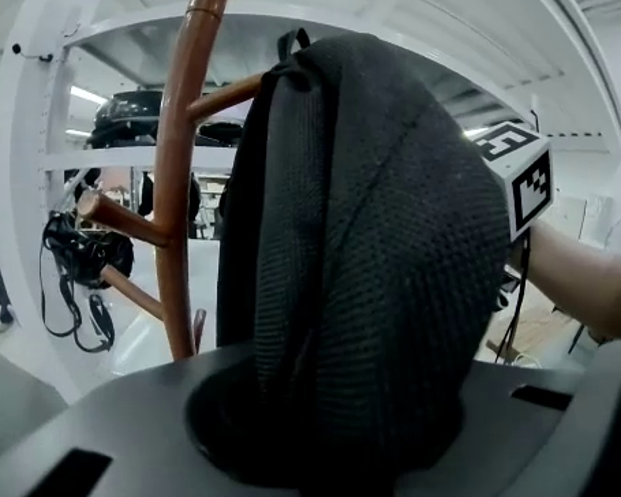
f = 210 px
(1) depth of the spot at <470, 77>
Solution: Approximately 46.7 centimeters
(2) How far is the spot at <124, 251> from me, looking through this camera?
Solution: Approximately 57.4 centimeters
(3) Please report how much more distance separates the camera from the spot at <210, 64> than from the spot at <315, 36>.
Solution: Approximately 19.5 centimeters
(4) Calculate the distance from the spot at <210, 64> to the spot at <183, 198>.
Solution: Approximately 93.3 centimeters
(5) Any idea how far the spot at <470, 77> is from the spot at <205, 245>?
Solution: Approximately 135.9 centimeters
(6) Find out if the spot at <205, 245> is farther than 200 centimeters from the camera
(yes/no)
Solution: No
